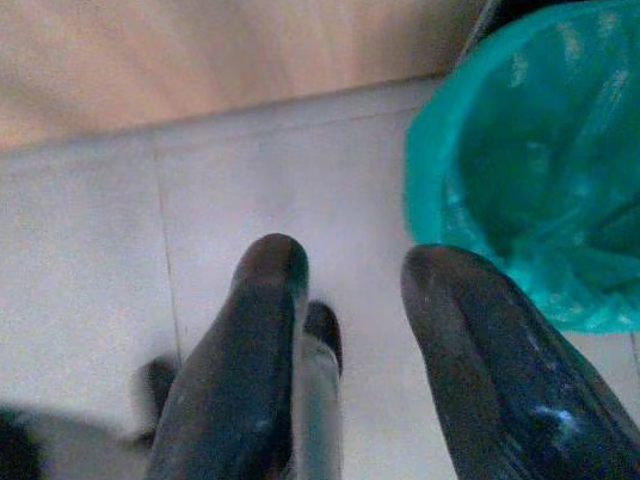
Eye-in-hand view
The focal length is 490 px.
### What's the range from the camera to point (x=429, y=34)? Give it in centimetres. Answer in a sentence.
Relative to the camera, point (x=429, y=34) sits at a depth of 48.0 cm.

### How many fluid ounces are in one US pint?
16 US fluid ounces

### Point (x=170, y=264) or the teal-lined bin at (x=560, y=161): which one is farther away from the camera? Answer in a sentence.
Of point (x=170, y=264) and the teal-lined bin at (x=560, y=161), the more remote from the camera is point (x=170, y=264).

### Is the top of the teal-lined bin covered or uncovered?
Uncovered, open at the top

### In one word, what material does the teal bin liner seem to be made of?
Plastic

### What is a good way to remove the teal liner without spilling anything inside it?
Gather its rim and lift slowly

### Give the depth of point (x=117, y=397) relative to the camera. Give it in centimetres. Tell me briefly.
Point (x=117, y=397) is at a depth of 64.3 cm.

